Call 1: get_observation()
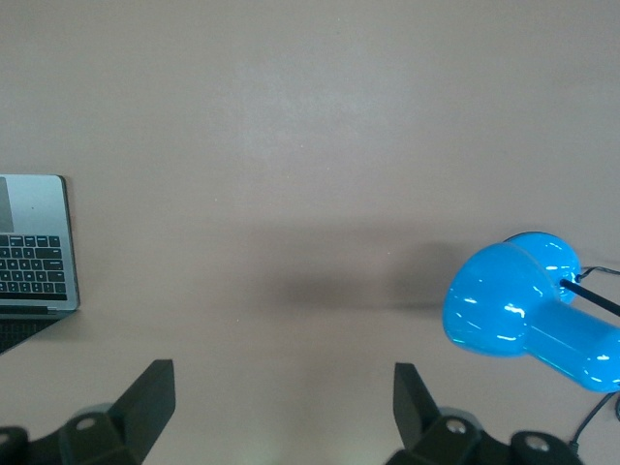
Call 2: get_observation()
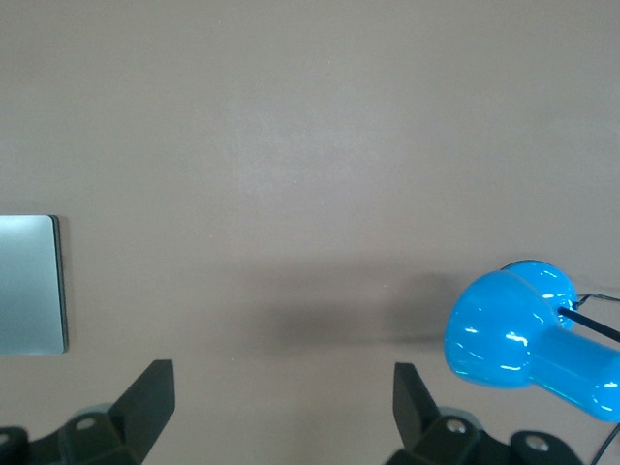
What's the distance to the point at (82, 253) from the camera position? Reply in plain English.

The depth is 0.556m.

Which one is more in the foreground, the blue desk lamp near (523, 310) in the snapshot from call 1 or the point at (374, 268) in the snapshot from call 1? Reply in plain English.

The nearer one is the blue desk lamp near (523, 310) in the snapshot from call 1.

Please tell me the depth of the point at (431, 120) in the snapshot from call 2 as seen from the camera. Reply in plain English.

Depth: 0.533m.

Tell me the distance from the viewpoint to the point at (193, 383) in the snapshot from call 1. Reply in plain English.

The point at (193, 383) in the snapshot from call 1 sits about 0.614m away.

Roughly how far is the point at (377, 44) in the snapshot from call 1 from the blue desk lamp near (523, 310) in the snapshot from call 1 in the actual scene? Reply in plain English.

It's about 0.385m.

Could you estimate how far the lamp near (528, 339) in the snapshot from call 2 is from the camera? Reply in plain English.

Roughly 0.305m from the viewpoint.

